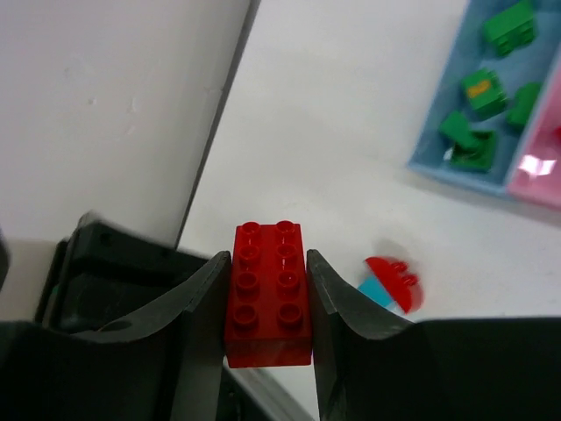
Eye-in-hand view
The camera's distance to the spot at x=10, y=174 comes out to 467 millimeters.
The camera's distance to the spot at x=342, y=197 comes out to 402 millimeters.
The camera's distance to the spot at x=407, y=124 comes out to 359 millimeters.
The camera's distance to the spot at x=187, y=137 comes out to 636 millimeters.
